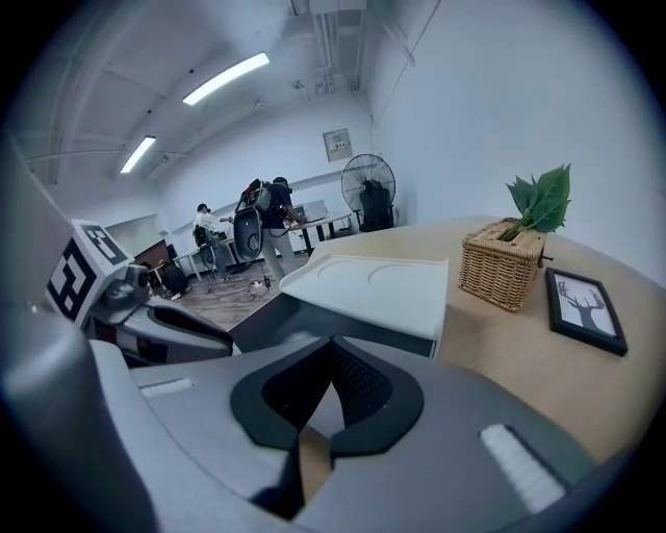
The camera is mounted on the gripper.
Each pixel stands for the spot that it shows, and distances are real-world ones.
The Euclidean distance from the spot at pixel column 402, row 123 to the spot at pixel column 270, row 356 measures 218 centimeters.
The vector from the spot at pixel column 273, row 127 to the spot at pixel column 362, row 131 has a length of 168 centimeters.
The range from the camera to the spot at pixel column 427, row 184 is 131 centimeters.
From the viewpoint of this photo, the spot at pixel column 270, row 356 is 7 centimeters away.
Depth-wise, the spot at pixel column 402, row 123 exceeds the spot at pixel column 462, row 353 by 119 centimeters.
The distance from the camera to the spot at pixel column 299, row 130 is 236 centimeters.
From where the picture was taken, the spot at pixel column 362, row 131 is about 233 centimeters away.
From where the picture was taken, the spot at pixel column 273, row 127 is about 233 centimeters away.
